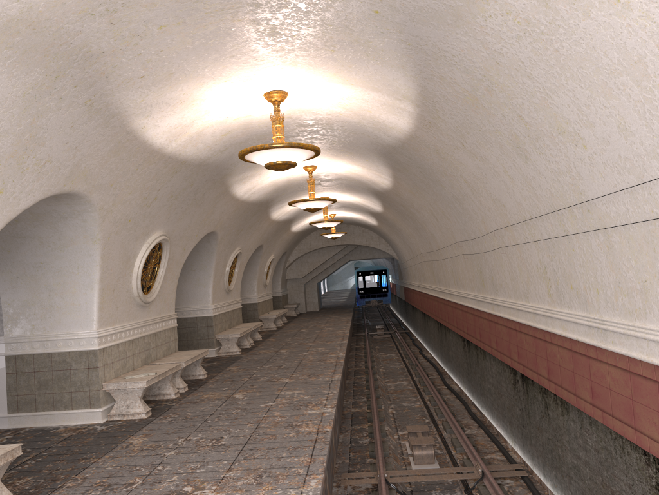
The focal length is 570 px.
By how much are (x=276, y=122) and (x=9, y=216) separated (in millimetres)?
3092

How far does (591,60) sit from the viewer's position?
334 centimetres

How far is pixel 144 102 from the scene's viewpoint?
598cm

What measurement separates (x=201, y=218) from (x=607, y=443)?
7955mm

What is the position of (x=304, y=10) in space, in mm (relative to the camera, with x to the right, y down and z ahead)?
(-213, -1981, 4781)

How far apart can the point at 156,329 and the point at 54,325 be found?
2.32m

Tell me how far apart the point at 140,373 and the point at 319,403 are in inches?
106

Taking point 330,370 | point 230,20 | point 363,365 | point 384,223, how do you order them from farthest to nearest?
point 384,223
point 363,365
point 330,370
point 230,20

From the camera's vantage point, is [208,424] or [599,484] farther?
[208,424]

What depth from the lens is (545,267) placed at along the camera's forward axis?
6.00m

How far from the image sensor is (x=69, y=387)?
7.67 metres

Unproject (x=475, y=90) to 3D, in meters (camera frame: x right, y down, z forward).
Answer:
(1.26, -1.36, 4.95)

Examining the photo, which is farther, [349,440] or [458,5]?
[349,440]

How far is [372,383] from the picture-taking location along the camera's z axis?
13.1 meters

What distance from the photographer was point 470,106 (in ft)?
17.5

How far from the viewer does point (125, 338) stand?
338 inches

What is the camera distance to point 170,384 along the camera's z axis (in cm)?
900

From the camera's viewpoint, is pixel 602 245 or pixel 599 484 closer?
pixel 602 245

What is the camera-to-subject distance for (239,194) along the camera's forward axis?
11.8m

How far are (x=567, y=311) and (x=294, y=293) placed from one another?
74.4 ft

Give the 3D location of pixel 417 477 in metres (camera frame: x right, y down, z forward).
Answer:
(1.13, 2.96, 7.37)

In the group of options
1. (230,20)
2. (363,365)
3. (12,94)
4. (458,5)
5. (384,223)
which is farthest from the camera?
(384,223)

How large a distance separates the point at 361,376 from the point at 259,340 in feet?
10.6
